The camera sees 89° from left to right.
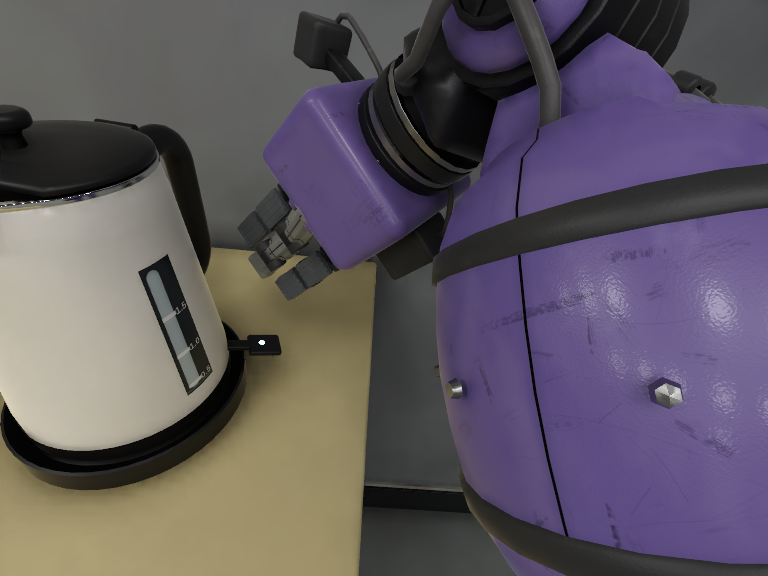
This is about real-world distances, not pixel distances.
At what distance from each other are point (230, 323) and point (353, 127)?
320 mm

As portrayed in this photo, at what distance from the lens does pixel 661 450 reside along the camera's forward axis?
0.077 m

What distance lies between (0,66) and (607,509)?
649 millimetres

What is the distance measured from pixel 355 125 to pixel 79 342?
0.205 metres

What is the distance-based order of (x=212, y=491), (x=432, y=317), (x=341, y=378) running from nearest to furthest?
(x=212, y=491), (x=341, y=378), (x=432, y=317)

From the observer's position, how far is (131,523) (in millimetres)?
273

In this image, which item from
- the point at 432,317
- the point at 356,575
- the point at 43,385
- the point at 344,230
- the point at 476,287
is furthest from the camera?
the point at 432,317

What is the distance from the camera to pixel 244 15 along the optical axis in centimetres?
39.9

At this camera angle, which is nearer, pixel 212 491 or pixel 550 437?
pixel 550 437

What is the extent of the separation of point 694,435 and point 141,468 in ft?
1.092

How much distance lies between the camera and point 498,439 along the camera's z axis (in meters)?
0.100

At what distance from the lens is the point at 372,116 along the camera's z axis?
0.179m

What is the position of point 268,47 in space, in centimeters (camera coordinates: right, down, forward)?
(-12.2, -25.4, 41.6)

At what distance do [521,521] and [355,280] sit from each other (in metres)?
0.436

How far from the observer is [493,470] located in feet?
0.344

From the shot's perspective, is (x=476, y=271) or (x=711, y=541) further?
(x=476, y=271)

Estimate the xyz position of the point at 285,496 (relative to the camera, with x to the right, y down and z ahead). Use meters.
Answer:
(-0.074, 0.157, 0.297)

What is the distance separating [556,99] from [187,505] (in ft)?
1.095

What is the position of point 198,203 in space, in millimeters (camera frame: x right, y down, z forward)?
(-177, -80, 375)

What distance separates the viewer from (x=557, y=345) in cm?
8.8

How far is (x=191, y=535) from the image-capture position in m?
0.271

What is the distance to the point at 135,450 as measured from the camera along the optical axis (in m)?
0.291

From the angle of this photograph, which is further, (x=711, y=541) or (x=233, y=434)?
(x=233, y=434)
